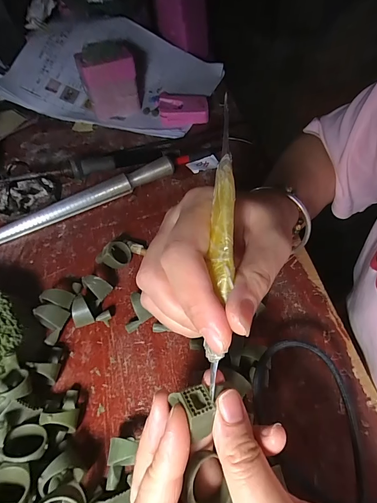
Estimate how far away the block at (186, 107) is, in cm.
45.4
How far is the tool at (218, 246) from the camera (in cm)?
15.2
